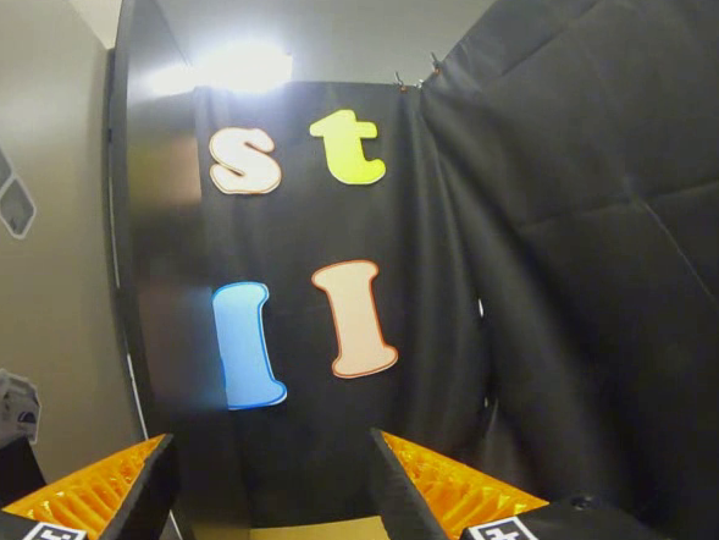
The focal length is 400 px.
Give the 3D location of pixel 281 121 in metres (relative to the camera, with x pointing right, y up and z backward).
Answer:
(-0.207, 0.491, -1.028)

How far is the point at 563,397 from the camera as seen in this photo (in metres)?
0.697

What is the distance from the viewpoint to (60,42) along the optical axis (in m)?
0.178

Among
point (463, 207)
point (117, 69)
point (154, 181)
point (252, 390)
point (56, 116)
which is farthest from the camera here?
point (463, 207)

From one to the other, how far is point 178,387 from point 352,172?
2.854ft

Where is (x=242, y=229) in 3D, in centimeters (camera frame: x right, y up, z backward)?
(-27.7, 11.2, -88.4)

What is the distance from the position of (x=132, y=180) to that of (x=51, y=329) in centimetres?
16.9

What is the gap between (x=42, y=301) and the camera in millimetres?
170

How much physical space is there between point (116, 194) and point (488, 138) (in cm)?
87.1

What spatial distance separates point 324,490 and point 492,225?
868mm

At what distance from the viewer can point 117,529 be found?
0.204ft

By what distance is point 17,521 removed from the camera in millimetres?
44

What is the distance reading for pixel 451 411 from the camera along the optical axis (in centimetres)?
95.5

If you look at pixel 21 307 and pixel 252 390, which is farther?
pixel 252 390

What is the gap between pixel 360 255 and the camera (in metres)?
1.011

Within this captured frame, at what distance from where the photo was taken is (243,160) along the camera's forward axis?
3.044ft

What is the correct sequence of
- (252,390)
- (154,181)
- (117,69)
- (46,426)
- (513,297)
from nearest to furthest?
1. (46,426)
2. (117,69)
3. (154,181)
4. (252,390)
5. (513,297)

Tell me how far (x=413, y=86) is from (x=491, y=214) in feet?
2.170

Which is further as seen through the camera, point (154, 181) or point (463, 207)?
point (463, 207)

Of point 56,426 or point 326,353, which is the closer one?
point 56,426

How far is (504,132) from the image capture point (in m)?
0.816

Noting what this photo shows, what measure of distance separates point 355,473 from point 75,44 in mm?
1085

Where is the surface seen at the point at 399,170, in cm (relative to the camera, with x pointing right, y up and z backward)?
(13.2, 33.7, -113.1)
